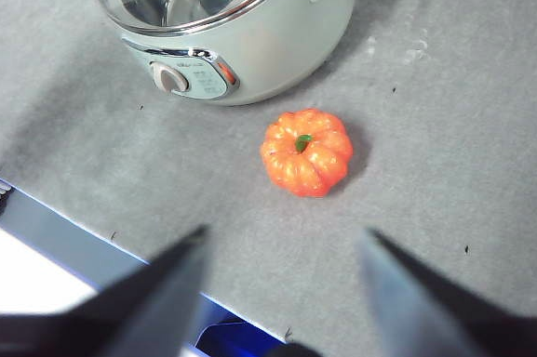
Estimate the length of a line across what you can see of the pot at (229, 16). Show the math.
True size ≈ 22.8 cm
Opposite edges: (111, 18), (349, 18)
Apparent size = 349 − 111 = 238 px
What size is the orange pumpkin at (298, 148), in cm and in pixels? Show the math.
True size ≈ 7.8 cm
Opposite edges: (266, 137), (346, 166)
Apparent size = √((346 − 266)² + (166 − 137)²) = 85 px
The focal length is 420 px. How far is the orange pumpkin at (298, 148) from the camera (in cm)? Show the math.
Depth = focal length × true size ÷ apparent size = 420 × 7.8 ÷ 85 = 38.5 cm
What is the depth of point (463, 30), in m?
0.42
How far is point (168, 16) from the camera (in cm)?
49.4
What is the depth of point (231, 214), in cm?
41.8
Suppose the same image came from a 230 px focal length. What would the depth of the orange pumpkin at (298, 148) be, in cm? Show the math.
Depth = focal length × true size ÷ apparent size = 230 × 7.8 ÷ 85 = 21.1 cm
